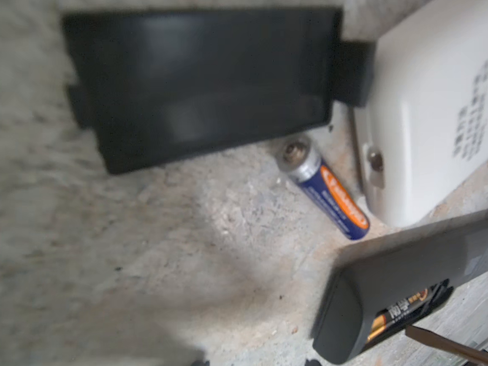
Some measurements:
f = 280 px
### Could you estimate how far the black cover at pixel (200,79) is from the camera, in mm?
Roughly 52 millimeters.

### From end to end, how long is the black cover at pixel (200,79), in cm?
5.5 centimeters, roughly.

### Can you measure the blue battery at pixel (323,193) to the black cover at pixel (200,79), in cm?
Estimated: 4.0 centimeters.

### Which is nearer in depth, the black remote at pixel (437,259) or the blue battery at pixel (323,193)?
Going with the blue battery.

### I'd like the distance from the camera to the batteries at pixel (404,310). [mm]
Estimated at 122 millimeters.

